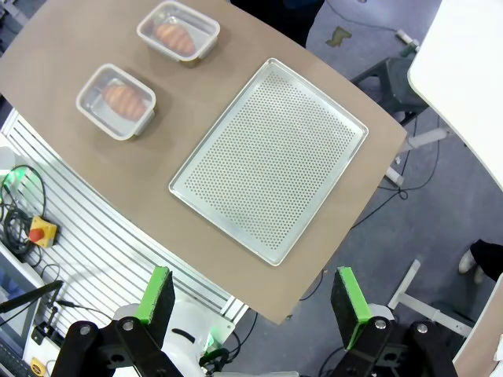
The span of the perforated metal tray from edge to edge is thirty centimetres.
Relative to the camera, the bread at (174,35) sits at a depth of sixty centimetres.
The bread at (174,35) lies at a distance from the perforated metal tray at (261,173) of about forty centimetres.
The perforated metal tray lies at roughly sixty-four centimetres from the camera.
